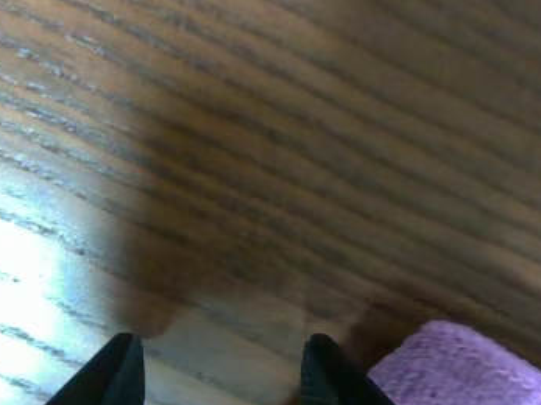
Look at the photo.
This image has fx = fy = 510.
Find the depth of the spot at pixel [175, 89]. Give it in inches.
3.7 in

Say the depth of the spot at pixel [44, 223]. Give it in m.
0.095 m

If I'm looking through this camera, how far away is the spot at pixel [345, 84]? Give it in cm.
9.9 cm

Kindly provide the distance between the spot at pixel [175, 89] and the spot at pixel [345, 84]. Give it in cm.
3.3 cm

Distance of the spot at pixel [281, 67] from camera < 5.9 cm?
no

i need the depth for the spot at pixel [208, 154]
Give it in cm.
9.7 cm

